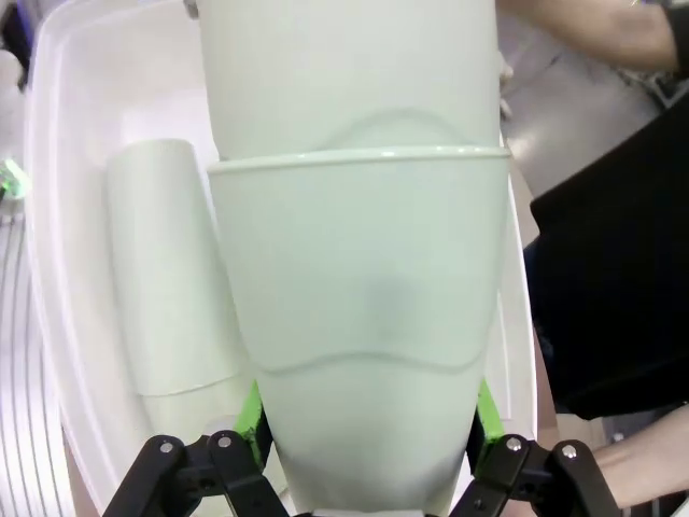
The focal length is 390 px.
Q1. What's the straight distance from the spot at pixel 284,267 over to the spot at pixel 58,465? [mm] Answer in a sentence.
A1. The straight-line distance between the spot at pixel 284,267 and the spot at pixel 58,465 is 599 millimeters.

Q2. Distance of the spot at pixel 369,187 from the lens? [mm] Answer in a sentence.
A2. The image puts the spot at pixel 369,187 at a depth of 60 millimeters.

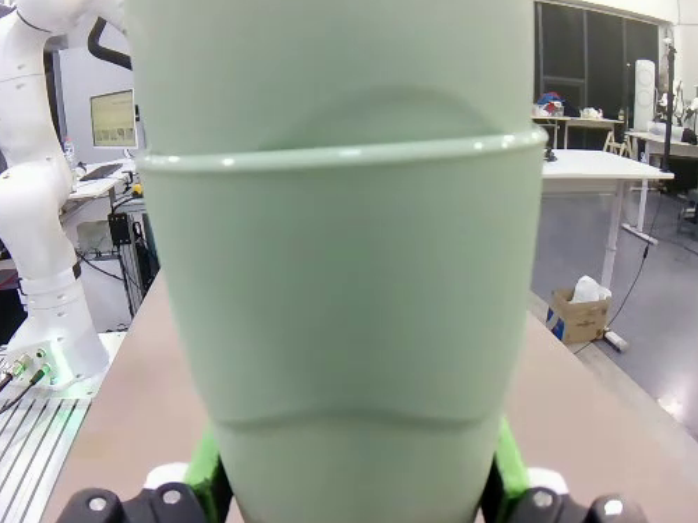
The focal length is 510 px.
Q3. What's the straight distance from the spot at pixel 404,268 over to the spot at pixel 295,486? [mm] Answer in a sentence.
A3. The straight-line distance between the spot at pixel 404,268 and the spot at pixel 295,486 is 49 millimeters.

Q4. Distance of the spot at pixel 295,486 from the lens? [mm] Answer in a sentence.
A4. The image puts the spot at pixel 295,486 at a depth of 86 millimeters.

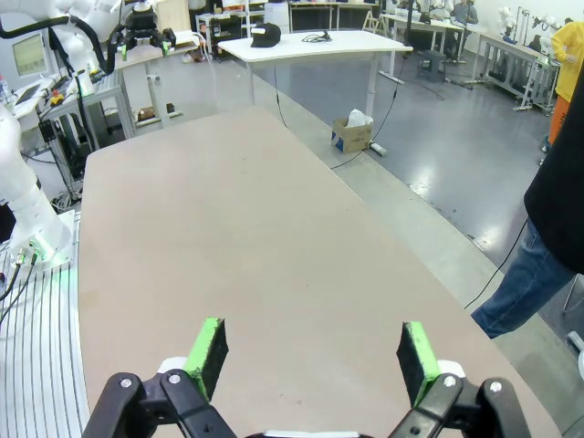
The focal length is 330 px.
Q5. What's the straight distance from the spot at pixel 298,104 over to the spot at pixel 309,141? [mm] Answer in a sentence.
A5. The straight-line distance between the spot at pixel 298,104 and the spot at pixel 309,141 is 838 millimeters.

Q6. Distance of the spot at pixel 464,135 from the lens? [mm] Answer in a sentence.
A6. The image puts the spot at pixel 464,135 at a depth of 2897 millimeters.

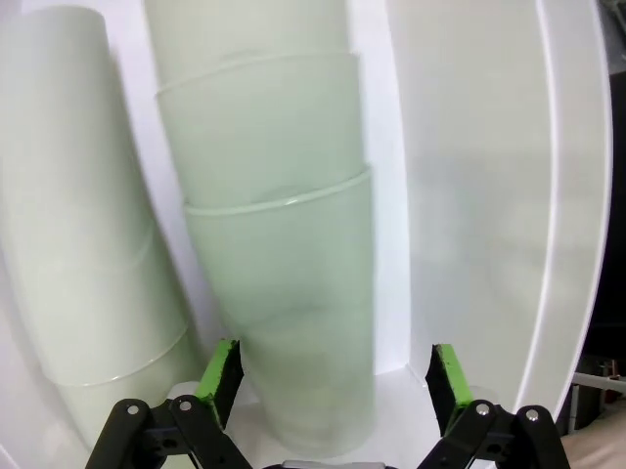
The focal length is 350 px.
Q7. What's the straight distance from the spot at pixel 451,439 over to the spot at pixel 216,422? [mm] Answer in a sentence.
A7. The straight-line distance between the spot at pixel 451,439 and the spot at pixel 216,422 is 67 millimeters.

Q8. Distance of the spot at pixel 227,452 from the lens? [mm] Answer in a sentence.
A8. The image puts the spot at pixel 227,452 at a depth of 78 millimeters.

